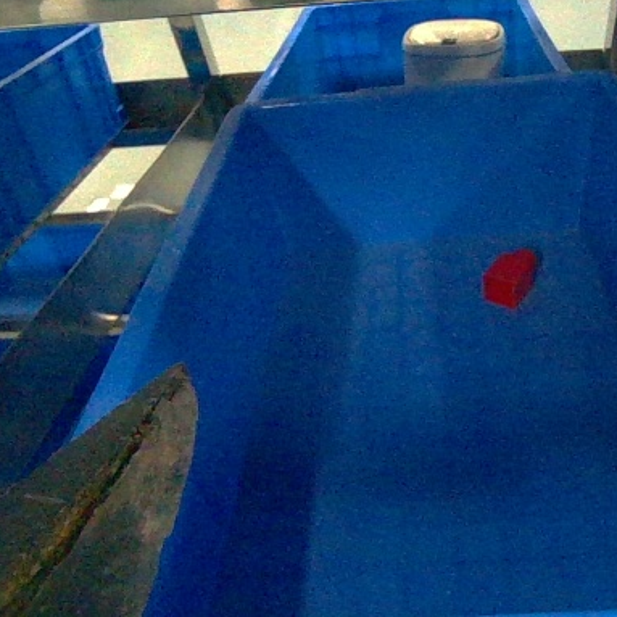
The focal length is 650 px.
1. What depth would a depth sensor at the camera report for the red brick at (509,276) (mm)? Digits only.
585
2. need width of the red brick at (509,276)
[mm] Digits only.
44
